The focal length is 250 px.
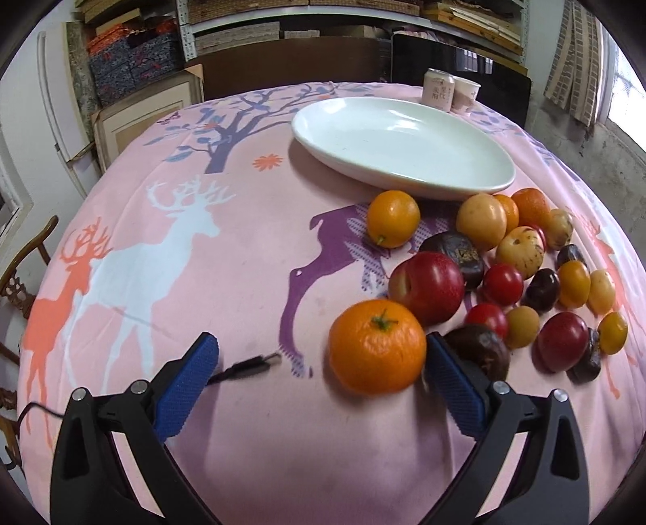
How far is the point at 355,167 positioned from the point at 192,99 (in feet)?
3.618

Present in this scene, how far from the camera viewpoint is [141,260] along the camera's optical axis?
0.524 ft

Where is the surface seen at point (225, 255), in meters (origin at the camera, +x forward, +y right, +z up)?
(0.166, -0.066, 0.007)

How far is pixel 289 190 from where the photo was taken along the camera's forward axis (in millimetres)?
211

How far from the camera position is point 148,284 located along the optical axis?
14.8 cm

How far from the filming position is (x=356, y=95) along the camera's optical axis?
1.366 feet

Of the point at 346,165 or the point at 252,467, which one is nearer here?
the point at 252,467

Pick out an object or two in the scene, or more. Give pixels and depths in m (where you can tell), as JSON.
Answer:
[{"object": "dark chestnut-like fruit", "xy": [482, 351], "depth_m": 0.083}, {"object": "paper cup", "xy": [466, 95], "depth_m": 0.359}, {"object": "wooden chair", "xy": [18, 294]}, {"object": "red apple", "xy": [430, 288], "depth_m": 0.107}, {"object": "drink can", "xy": [438, 89], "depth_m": 0.354}, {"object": "mandarin orange", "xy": [377, 347], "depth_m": 0.090}]

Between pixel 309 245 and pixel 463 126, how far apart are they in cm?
29.9

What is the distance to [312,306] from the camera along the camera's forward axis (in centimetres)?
14.2

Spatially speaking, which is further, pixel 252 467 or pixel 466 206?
pixel 466 206

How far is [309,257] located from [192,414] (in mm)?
121

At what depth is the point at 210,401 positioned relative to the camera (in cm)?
10.6

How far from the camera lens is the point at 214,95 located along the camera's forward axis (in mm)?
854

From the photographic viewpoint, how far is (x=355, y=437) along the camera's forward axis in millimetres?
96

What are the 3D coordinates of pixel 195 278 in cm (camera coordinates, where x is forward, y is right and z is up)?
(15.4, -8.4, -0.8)

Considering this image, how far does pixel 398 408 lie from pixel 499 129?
54.3 cm

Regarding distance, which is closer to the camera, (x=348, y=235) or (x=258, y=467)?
(x=258, y=467)
